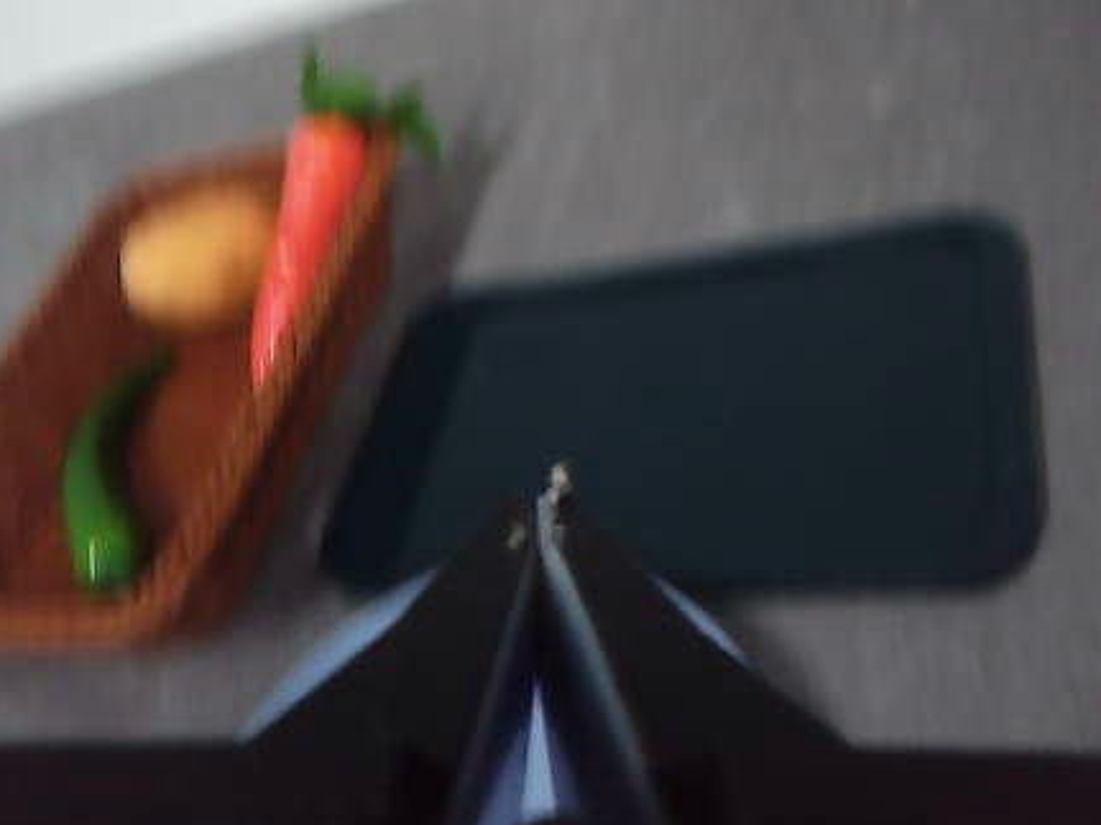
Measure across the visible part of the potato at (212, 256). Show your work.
Actual size ≈ 7.2 cm
Opposite edges: (121, 256), (266, 256)
Apparent size = 266 − 121 = 145 px
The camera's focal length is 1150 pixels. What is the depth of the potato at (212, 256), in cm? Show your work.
Depth = focal length × actual size / apparent size = 1150 × 7.2 / 145 = 57.1 cm
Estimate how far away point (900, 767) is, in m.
0.057
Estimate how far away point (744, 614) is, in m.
0.371
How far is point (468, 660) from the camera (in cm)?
9.1
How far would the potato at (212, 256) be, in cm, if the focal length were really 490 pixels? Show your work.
Depth = focal length × actual size / apparent size = 490 × 7.2 / 145 = 24.3 cm
